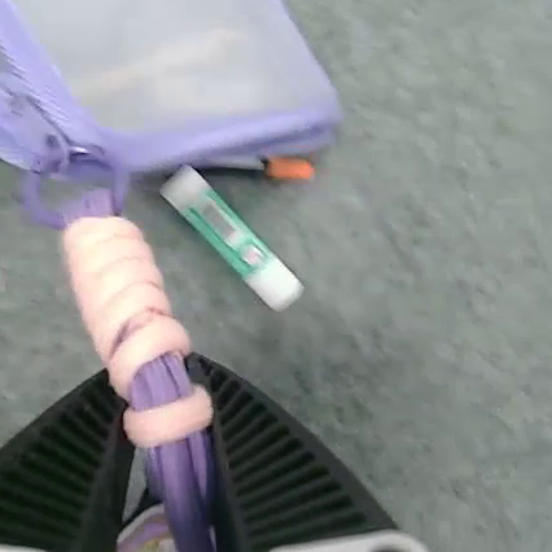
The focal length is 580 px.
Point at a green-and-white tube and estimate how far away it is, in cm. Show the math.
Position in the image: (231, 236)
Edge pixels: (219, 252), (246, 226)
Apparent size = √((246 - 219)² + (252 - 226)²) = 37 px
Physical size ≈ 1.8 cm
Distance = focal length × physical size / apparent size = 580 × 1.8 / 37 = 28.2 cm
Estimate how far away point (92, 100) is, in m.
0.29
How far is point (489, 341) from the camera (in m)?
0.34
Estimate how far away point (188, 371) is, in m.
0.12
